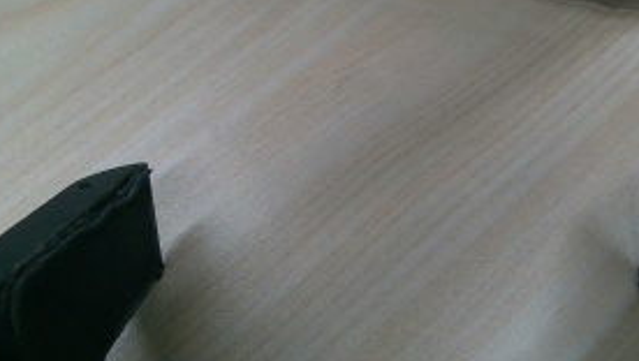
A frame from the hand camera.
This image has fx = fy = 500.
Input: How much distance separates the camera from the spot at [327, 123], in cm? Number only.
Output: 11.5
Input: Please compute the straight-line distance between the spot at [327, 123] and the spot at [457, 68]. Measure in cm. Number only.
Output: 3.5
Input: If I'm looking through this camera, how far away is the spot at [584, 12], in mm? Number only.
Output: 124
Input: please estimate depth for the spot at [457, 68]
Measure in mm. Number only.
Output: 119
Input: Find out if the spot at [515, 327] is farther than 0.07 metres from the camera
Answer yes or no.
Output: yes
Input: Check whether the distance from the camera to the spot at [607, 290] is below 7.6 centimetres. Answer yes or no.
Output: no
